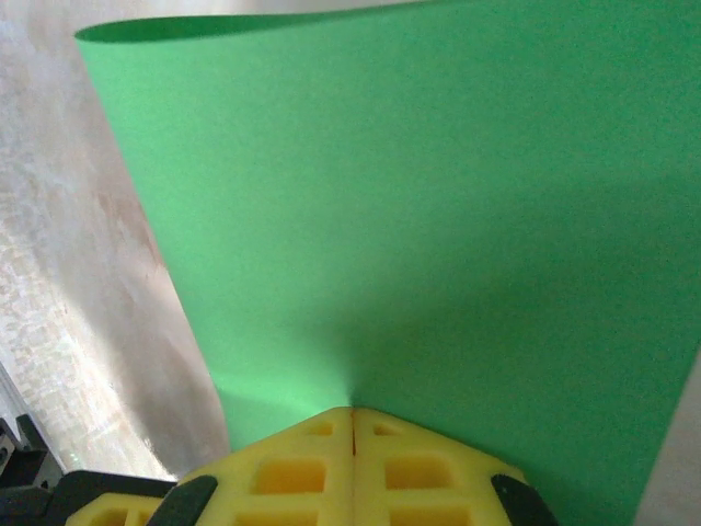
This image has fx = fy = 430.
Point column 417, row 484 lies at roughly 7.3 cm from the camera.
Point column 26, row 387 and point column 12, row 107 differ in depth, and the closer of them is point column 12, row 107.
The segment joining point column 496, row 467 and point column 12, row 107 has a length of 27.2 cm.
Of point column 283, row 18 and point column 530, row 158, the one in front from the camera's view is point column 530, row 158.
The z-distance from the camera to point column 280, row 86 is 7.6 cm.
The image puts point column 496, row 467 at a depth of 6.6 cm.
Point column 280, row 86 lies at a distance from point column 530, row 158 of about 4.5 cm.
